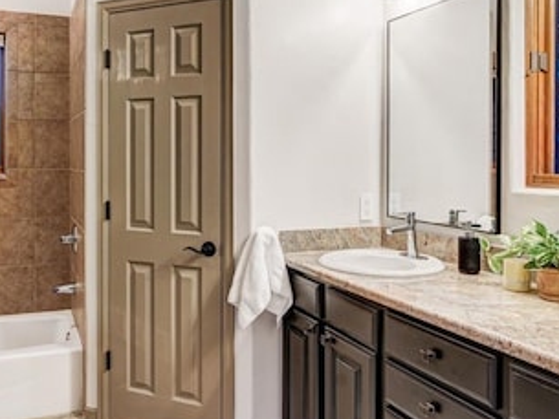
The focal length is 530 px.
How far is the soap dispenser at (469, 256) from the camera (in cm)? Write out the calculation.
Opposite edges: (469, 231), (469, 275)
Physical size: about 17.1 cm
Apparent size = 275 - 231 = 44 px
Distance = focal length * physical size / apparent size = 530 * 17.1 / 44 = 206.0 cm
